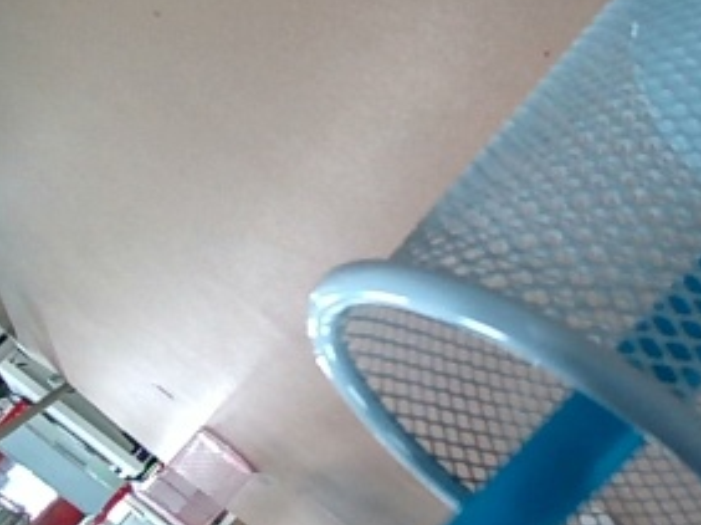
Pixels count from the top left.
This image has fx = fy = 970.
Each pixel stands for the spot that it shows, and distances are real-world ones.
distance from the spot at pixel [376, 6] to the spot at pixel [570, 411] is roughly 141 mm
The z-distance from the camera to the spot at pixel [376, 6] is 255 mm.
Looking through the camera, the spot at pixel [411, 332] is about 168 mm away.
